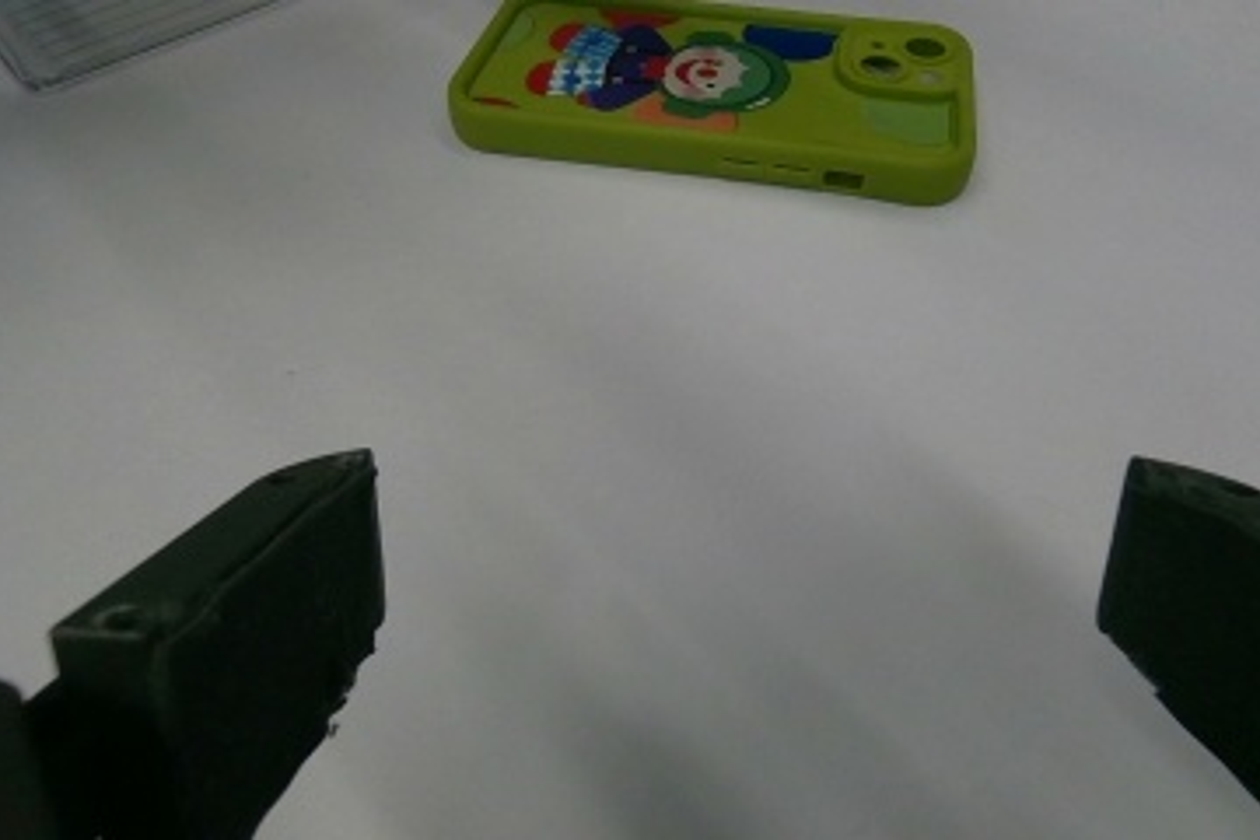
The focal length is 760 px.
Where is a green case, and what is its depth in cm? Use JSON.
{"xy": [705, 89], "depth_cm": 22.3}
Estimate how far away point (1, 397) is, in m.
0.176
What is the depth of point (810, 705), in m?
0.133
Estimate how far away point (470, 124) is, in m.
0.219
